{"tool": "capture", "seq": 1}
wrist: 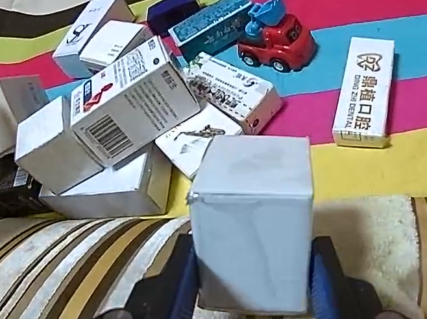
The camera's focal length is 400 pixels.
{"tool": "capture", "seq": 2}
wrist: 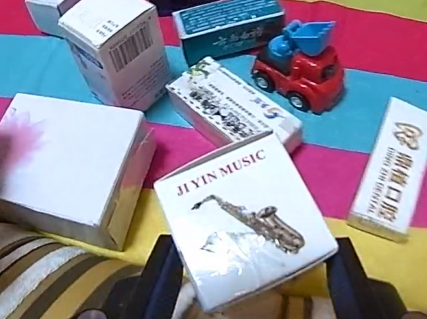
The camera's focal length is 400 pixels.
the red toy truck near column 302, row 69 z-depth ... 22.0cm
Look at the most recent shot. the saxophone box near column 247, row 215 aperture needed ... 3.8cm
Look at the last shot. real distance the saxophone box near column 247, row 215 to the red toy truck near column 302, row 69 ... 13.2cm
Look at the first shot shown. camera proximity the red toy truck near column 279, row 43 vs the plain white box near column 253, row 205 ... the plain white box
